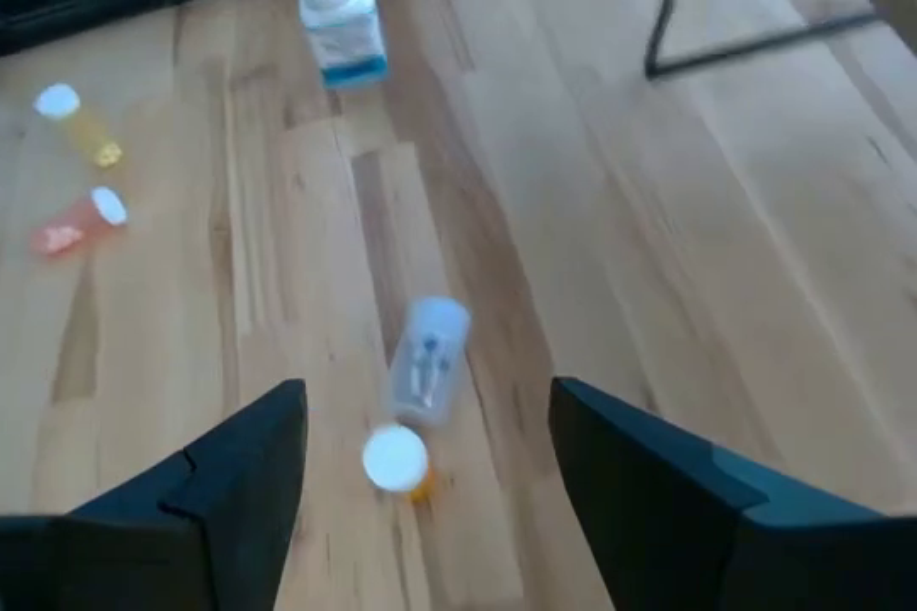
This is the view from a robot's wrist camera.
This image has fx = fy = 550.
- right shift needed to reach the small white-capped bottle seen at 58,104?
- no
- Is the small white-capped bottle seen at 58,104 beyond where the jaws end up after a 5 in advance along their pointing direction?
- yes
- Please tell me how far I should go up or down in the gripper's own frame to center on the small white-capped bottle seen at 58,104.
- 5.4 cm up
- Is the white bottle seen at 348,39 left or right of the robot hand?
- left
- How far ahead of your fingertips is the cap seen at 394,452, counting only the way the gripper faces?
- 9.7 cm
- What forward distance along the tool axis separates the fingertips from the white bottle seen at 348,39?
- 31.5 cm
